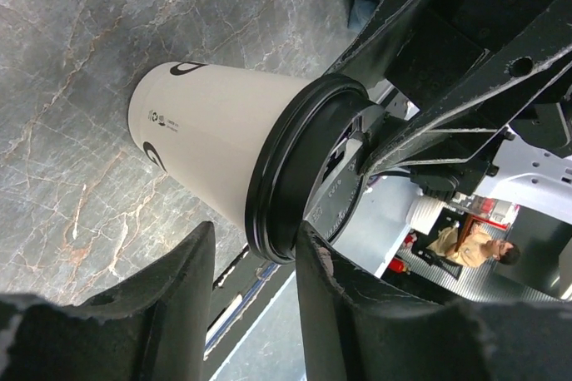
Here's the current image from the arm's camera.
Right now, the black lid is 3.1 cm from the gripper tips.
